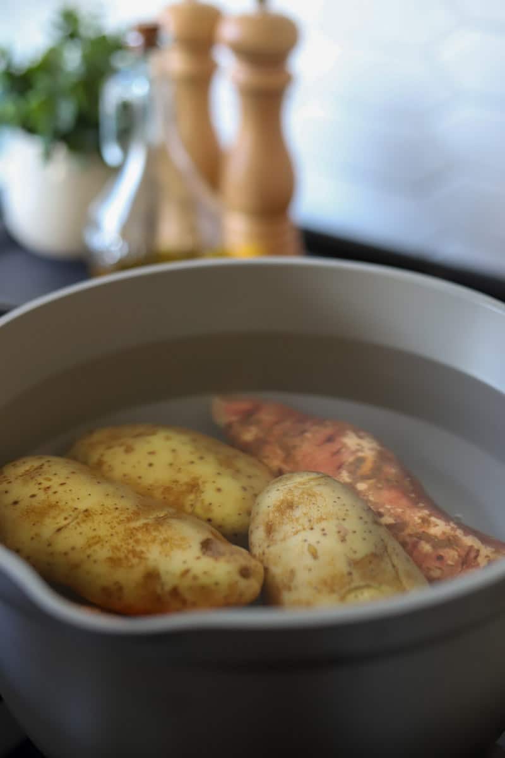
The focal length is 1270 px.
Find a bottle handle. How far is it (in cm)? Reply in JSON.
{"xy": [113, 110], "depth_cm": 99.1}
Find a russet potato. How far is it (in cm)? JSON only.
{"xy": [179, 470], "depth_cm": 66.8}
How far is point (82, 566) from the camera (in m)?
0.596
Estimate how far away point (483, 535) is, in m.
0.637
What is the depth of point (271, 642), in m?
0.498
